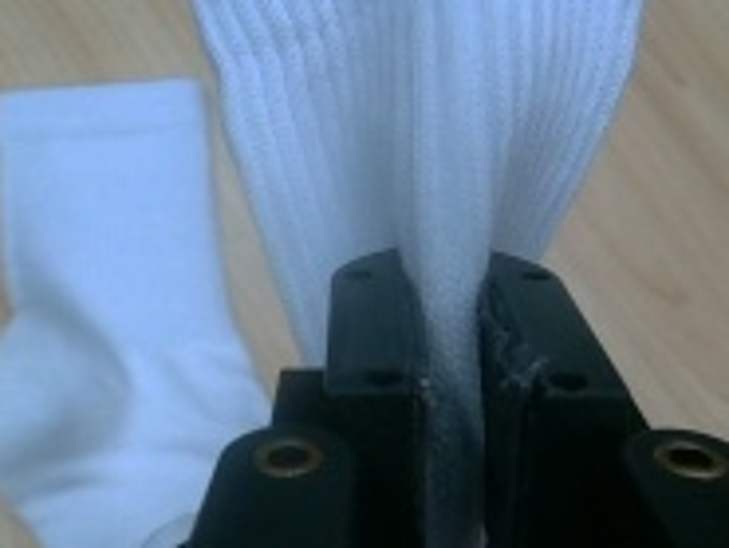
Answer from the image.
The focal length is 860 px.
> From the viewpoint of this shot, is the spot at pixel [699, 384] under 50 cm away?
Yep.
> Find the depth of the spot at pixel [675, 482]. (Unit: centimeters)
6.8 cm.
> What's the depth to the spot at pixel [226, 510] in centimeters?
6.5 cm.
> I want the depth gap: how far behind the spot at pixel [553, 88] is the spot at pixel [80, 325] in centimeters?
15.4 cm.
